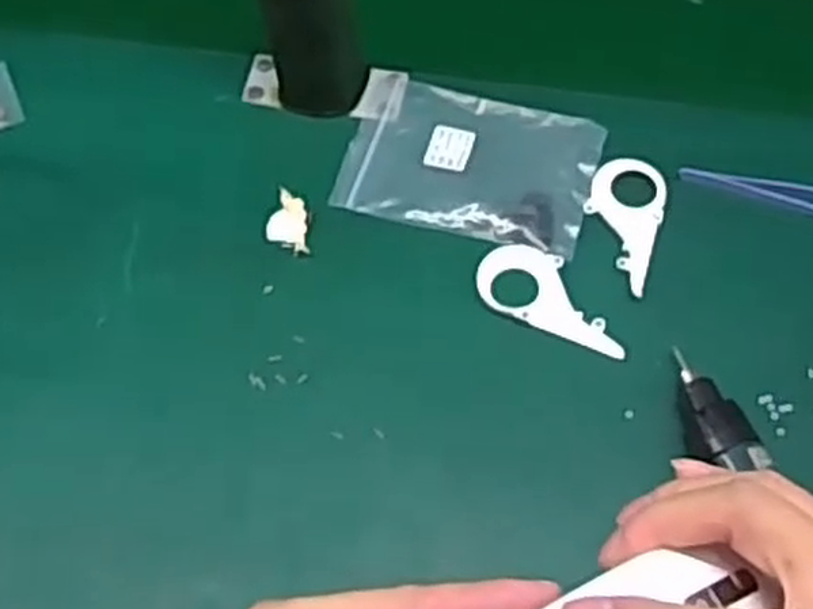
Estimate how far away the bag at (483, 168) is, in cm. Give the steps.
Endpoints: (351, 140), (589, 194)
True size ≈ 15.0 cm
Size in pixels = √((589 - 351)² + (194 - 140)²) = 244 px
Focal length ≈ 1030 px
Depth = focal length · true size / size in pixels = 1030 · 15.0 / 244 = 63.3 cm
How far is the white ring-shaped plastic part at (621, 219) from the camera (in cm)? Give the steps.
Endpoints: (661, 173), (630, 292)
True size ≈ 7.3 cm
Size in pixels = √((661 - 630)² + (292 - 173)²) = 123 px
Depth = focal length · true size / size in pixels = 1030 · 7.3 / 123 = 61.1 cm
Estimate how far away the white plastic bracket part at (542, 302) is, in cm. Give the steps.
Endpoints: (475, 288), (624, 349)
True size ≈ 9.2 cm
Size in pixels = √((624 - 475)² + (349 - 288)²) = 161 px
Depth = focal length · true size / size in pixels = 1030 · 9.2 / 161 = 58.9 cm
